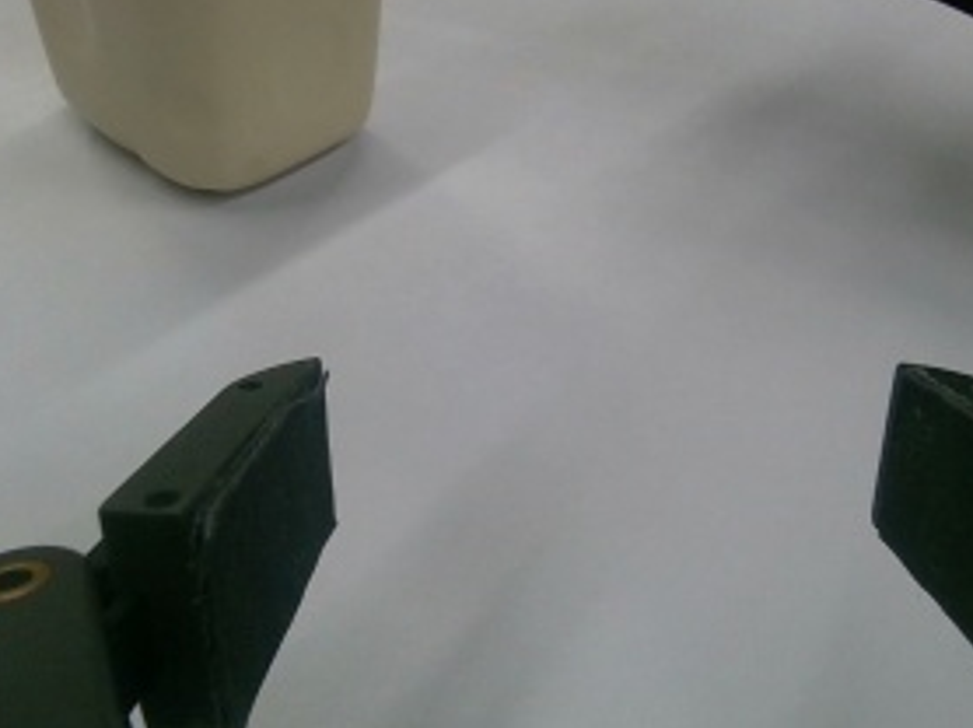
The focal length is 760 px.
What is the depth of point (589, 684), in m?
0.170
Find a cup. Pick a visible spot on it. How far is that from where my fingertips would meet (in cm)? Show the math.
Where the fingertips would meet: pixel (596, 412), depth ≈ 11.2 cm
Cup: pixel (208, 68), depth ≈ 20.0 cm
Ahead = object depth - fingertip depth = 20.0 - 11.2 = 8.8 cm
Right of the fingertips ≈ -9.5 cm
Down from the fingertips ≈ -9.0 cm
Distance = √(ahead² + right² + down²) = √(8.8² + (-9.5)² + (-9.0)²) = 15.8 cm
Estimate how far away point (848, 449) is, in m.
0.231
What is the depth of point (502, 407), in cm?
21.3
